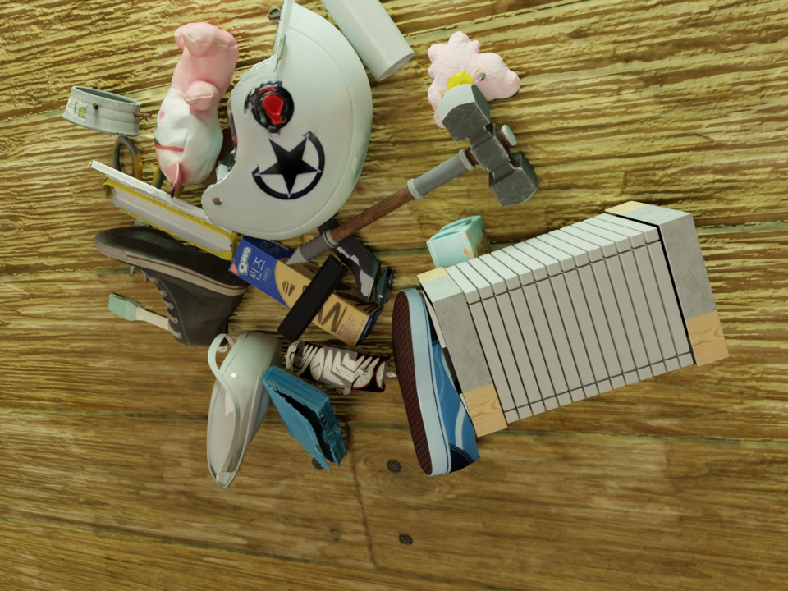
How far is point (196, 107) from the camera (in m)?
0.909
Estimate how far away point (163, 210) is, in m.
1.003
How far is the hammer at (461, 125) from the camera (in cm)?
88.8
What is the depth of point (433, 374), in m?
0.921
